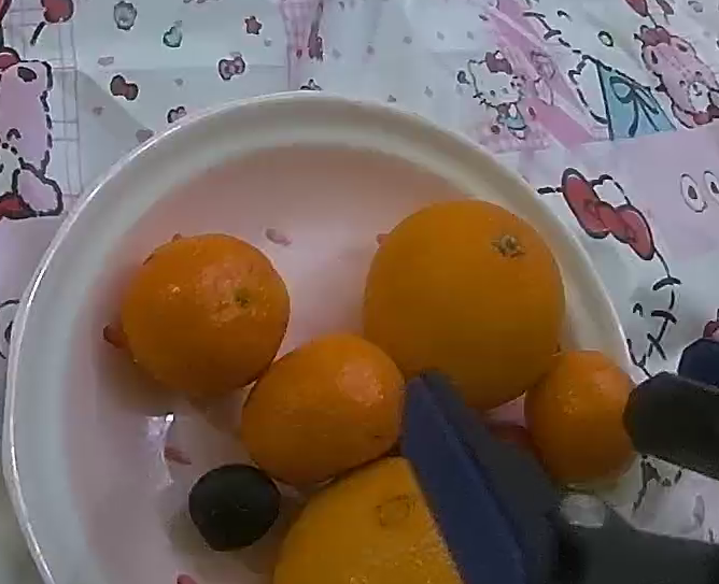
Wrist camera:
How long would a straight line from the surface at 352,281 to the surface at 230,349 be?
6.3 centimeters

Compute the norm of the vector from the small dark fruit at 234,506 to the white plate at 70,543.
4.3 centimeters

So how much further back is the surface at 352,281 than the small dark fruit at 234,506, then?
5.2 centimeters

